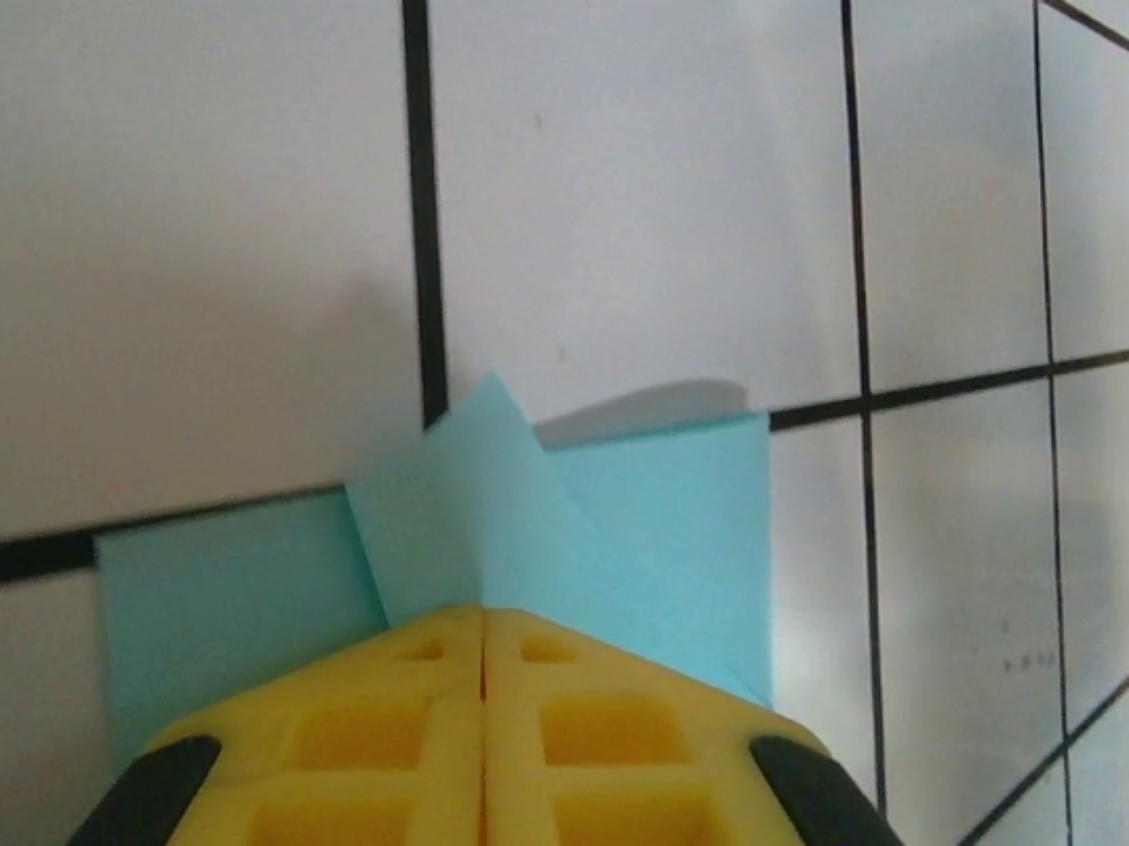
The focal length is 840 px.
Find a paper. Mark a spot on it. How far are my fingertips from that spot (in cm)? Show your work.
Where the fingertips would meet: pixel (478, 648), depth ≈ 9.4 cm
Paper: pixel (224, 602), depth ≈ 8.0 cm
Ahead = object depth − fingertip depth = 8.0 − 9.4 = -1.4 cm
Right of the fingertips ≈ -2.5 cm
Down from the fingertips ≈ -0.9 cm
Total distance = √(ahead² + right² + down²) = √((-1.4)² + (-2.5)² + (-0.9)²) = 3.0 cm
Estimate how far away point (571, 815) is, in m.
0.057
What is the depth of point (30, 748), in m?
0.069
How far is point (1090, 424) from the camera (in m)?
0.237
